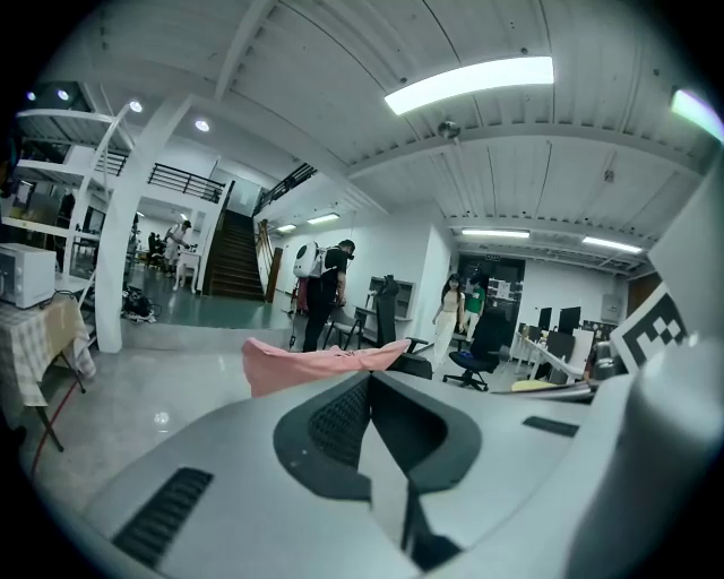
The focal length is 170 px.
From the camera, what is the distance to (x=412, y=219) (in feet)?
9.758

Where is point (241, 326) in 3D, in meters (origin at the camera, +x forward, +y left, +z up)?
(1.810, 1.529, -0.454)

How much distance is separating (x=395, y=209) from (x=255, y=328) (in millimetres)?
3183

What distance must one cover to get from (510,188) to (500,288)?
3.061 m

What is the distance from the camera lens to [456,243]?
14.136 ft

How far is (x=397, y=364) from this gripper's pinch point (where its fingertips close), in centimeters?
133.5

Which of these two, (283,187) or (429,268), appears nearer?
(429,268)

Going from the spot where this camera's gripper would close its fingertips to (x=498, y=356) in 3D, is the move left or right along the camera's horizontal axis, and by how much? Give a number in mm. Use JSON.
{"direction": "right", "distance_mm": 1656}

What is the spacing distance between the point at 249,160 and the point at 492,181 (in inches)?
309.47

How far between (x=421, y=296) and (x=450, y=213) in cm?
183.4

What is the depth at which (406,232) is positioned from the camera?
3023mm

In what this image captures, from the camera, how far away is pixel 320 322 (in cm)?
211.0

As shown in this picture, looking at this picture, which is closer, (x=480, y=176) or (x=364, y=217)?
(x=480, y=176)

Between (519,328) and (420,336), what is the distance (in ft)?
9.816

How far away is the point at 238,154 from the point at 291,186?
11.127ft

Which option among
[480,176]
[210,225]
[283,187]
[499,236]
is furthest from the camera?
[283,187]

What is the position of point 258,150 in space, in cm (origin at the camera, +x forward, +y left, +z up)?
(457.1, 389.5, 504.6)

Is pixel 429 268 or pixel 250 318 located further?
pixel 429 268

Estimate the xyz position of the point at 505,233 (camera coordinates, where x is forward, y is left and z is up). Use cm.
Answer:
(227.6, -228.7, 92.3)

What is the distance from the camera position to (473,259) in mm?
4453

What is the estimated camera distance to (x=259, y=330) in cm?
189.4

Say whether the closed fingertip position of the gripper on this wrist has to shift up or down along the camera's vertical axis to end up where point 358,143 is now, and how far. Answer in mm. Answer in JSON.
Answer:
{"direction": "up", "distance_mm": 1976}

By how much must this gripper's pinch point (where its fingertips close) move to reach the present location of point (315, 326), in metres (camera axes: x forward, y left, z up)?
(1.980, 0.651, -0.414)

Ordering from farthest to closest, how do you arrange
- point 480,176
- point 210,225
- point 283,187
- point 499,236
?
point 283,187 > point 499,236 > point 210,225 > point 480,176

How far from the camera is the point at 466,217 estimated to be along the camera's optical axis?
2.997 meters

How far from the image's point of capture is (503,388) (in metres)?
1.987

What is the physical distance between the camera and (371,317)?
3.147m
